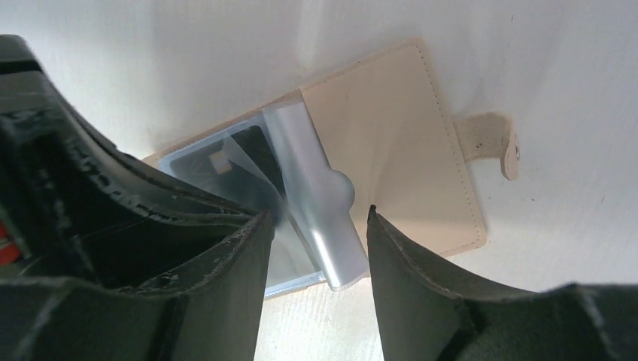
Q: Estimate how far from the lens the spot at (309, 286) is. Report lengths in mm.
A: ~192 mm
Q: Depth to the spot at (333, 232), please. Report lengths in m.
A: ~0.163 m
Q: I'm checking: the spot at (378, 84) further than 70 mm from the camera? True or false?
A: True
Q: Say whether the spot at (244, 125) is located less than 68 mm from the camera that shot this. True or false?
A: False
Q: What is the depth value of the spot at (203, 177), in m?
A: ~0.172 m
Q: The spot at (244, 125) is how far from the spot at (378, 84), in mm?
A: ~69 mm
